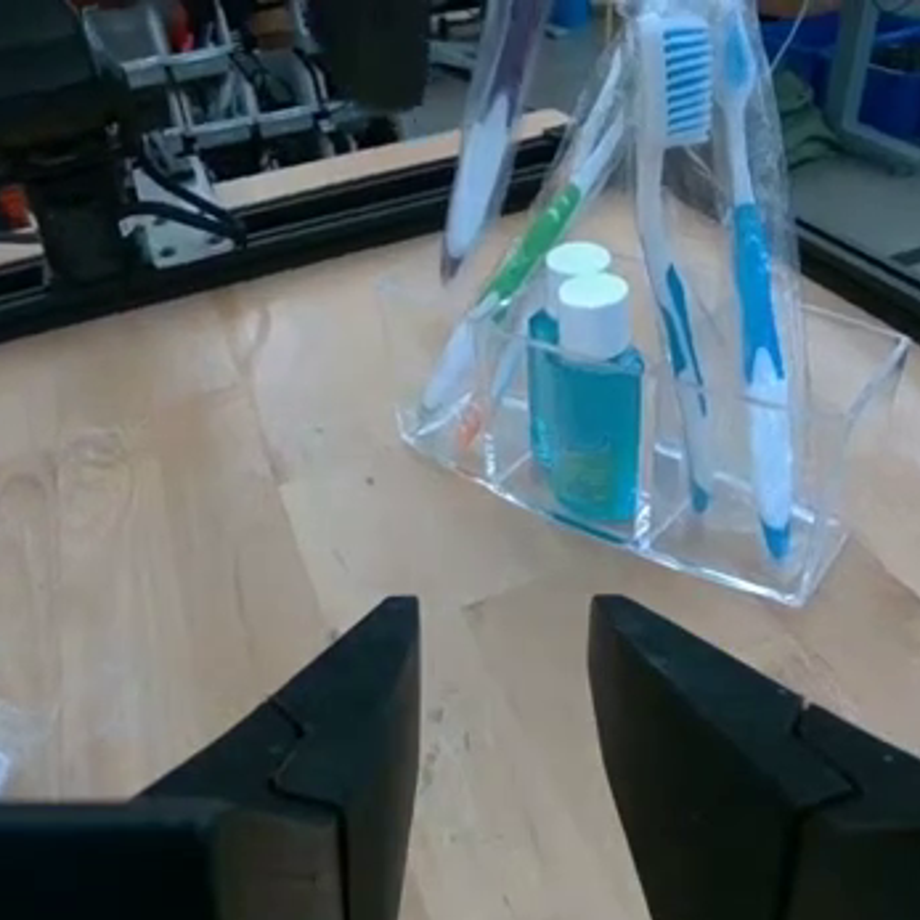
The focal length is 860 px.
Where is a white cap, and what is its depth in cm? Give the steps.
Pixel: (595, 332)
Endpoints: (588, 277), (597, 359)
Apparent span = √((597 - 588)² + (359 - 277)²) = 82 px
Actual span ≈ 2.7 cm
Distance = focal length × actual span / apparent span = 860 × 2.7 / 82 = 28.3 cm
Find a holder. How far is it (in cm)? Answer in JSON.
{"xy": [709, 544], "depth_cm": 30.8}
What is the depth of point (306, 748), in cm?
6.6
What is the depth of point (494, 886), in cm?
22.8
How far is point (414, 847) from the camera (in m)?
0.24
